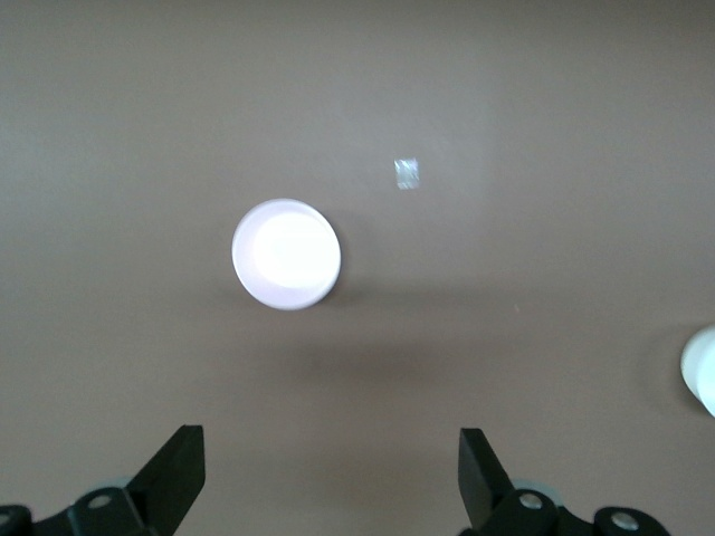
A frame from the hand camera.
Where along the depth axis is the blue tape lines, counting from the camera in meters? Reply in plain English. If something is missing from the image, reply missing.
missing
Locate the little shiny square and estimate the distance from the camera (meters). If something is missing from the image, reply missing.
[407, 173], 0.502 metres
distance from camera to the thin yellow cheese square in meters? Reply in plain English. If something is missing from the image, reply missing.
missing
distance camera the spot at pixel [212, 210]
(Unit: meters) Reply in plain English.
The distance from the camera to the spot at pixel [212, 210] is 0.518 metres.
